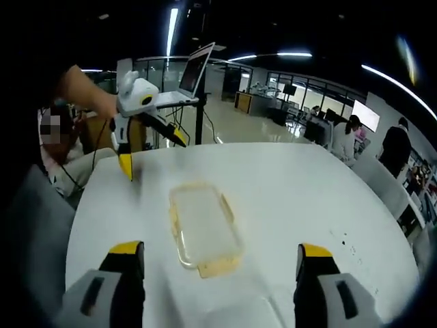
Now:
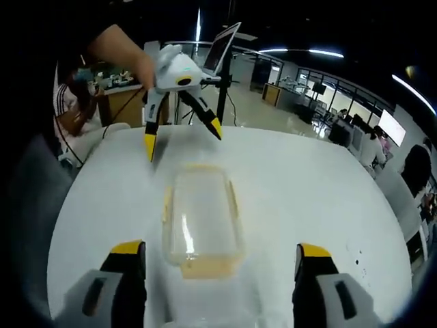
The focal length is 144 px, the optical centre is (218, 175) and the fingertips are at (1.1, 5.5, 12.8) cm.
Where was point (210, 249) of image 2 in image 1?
[215, 251]
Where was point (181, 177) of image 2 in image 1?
[176, 197]
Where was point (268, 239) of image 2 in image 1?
[262, 235]
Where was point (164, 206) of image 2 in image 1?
[172, 222]
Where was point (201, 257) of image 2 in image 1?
[209, 258]
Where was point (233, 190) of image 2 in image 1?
[226, 202]
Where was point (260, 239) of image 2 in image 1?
[255, 236]
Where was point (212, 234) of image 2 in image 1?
[214, 238]
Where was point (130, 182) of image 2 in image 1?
[130, 206]
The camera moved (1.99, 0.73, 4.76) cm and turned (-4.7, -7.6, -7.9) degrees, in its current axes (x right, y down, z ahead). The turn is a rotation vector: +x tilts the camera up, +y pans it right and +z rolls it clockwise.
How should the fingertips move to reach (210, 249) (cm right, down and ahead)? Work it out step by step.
In image 1: (215, 251)
Lens distortion: too large to triangulate
Depth ~ 17.3 cm
Right of the camera ~ -1.1 cm
Down from the camera ~ 9.8 cm
Offset = (right, down, depth) - fingertips = (-1.1, 9.8, 17.3) - (1.1, 5.5, 12.8) = (-2.2, 4.3, 4.5) cm
Would the fingertips close on that exact spot? no
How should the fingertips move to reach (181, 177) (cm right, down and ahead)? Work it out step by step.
In image 1: (176, 197)
Lens distortion: too large to triangulate
Depth ~ 26.3 cm
Right of the camera ~ -7.0 cm
Down from the camera ~ 0.3 cm
Offset = (right, down, depth) - fingertips = (-7.0, 0.3, 26.3) - (1.1, 5.5, 12.8) = (-8.1, -5.2, 13.5) cm
Would the fingertips close on that exact spot? no
